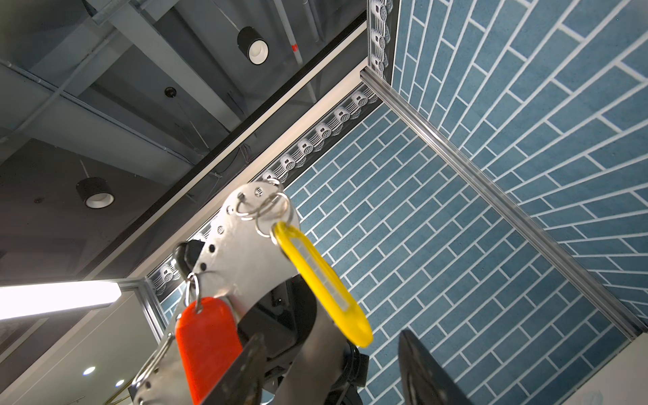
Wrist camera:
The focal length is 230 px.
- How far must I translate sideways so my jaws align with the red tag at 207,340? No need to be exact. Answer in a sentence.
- The lateral shift required before the jaws line up with the red tag at 207,340 is 2 in to the left.
